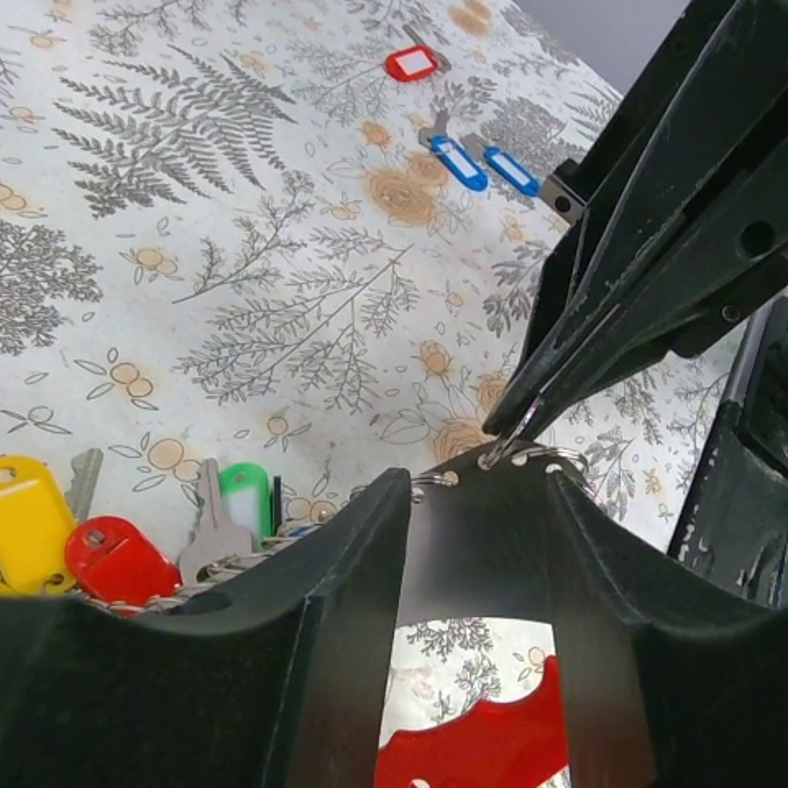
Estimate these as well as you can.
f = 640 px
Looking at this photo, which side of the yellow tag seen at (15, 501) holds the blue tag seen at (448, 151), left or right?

right

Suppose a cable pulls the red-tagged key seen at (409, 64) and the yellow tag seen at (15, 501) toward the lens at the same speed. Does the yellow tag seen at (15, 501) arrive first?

yes

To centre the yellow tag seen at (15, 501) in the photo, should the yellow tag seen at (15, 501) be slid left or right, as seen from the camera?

right

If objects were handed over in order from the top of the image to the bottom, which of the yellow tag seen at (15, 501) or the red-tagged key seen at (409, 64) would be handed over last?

the yellow tag

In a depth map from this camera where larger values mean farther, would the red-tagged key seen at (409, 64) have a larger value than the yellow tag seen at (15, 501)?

yes

